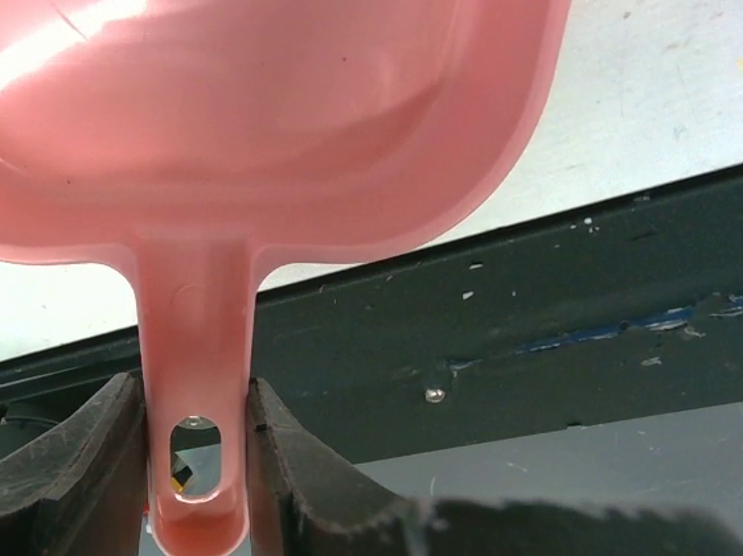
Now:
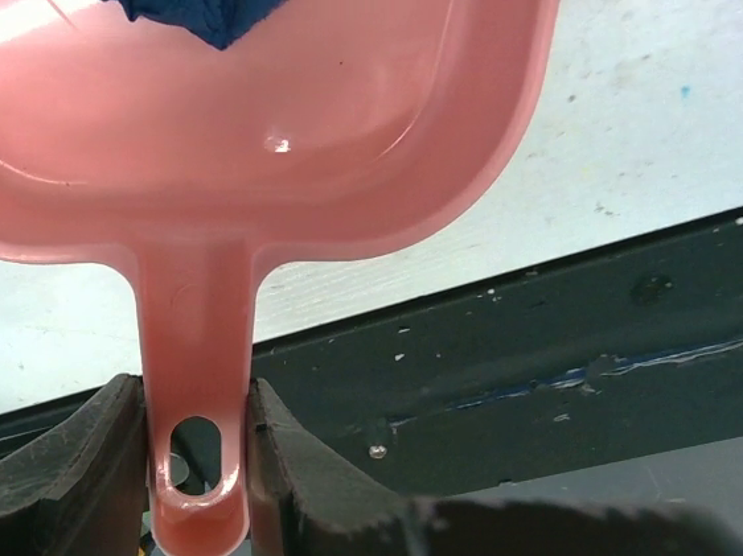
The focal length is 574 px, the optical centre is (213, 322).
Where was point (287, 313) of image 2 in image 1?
hidden
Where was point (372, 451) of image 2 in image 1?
[428, 394]
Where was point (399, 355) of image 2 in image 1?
[468, 294]
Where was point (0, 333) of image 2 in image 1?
[18, 272]
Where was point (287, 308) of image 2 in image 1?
hidden
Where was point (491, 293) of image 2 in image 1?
[587, 223]
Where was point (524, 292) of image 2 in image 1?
[629, 221]
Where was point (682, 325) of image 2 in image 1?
out of view
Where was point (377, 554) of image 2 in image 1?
on the gripper
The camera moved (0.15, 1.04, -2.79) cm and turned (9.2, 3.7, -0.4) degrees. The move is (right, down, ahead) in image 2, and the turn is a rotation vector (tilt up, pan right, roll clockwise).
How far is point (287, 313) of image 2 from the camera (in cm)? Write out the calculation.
Same point in image 1: hidden, so can't triangulate
Estimated depth ≈ 23.3 cm
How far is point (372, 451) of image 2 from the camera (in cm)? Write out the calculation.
Same point in image 1: (428, 394)
Lens distortion: small
Without the rotation = (428, 394) rotated by (-9.2, -3.7, 0.4) degrees = (392, 489)
Disparity in y = 489 − 451 = 38 px
Pixels from centre = 489 − 322 = 167 px
Depth = (focal length × move down − pixels from centre × move ahead) / disparity = (574 × 1.04 − 167 × (-2.79)) / 38 = (596.96 − (-465.93)) / 38 = 1062.89 / 38 = 28.0 cm
